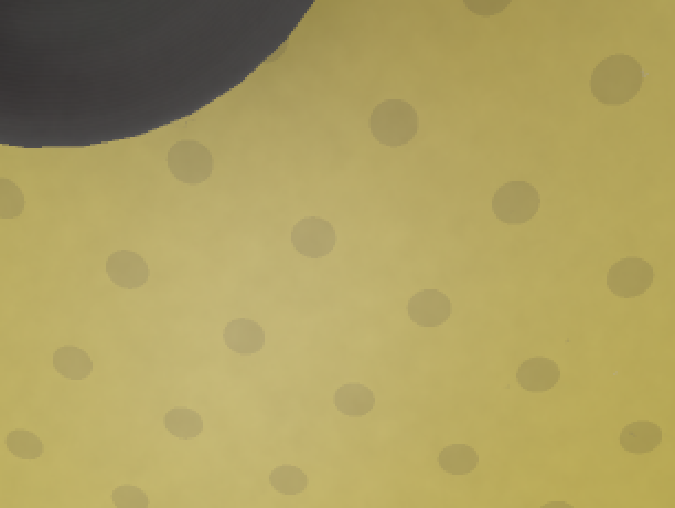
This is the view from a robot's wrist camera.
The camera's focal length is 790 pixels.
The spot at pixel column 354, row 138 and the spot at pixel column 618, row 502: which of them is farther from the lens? Probably the spot at pixel column 618, row 502.
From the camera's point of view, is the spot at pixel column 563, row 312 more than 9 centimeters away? yep
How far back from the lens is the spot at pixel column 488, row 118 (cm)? Roughly 18.8 centimeters.
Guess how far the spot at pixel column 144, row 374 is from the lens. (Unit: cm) Looks like 22.7 centimeters.
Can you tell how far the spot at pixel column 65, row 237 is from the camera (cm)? Looks like 21.0 centimeters.
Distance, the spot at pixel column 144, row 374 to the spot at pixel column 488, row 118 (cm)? That's roughly 12.0 centimeters.
